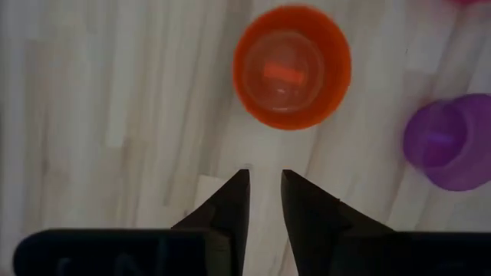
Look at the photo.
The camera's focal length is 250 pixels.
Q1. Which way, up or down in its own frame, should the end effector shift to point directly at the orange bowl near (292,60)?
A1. It's up in the gripper's frame.

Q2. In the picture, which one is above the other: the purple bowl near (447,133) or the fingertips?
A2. The purple bowl near (447,133) appears above the fingertips in the picture.

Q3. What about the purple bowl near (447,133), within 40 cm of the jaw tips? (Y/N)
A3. Y

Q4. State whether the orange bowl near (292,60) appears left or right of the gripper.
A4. Right, as far as I can tell.

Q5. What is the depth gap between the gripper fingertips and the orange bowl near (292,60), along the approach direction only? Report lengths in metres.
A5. 0.196 m.

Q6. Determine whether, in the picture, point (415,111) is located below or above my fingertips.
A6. In the picture, point (415,111) is above the fingertips.

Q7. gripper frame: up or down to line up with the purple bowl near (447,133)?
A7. It's down.

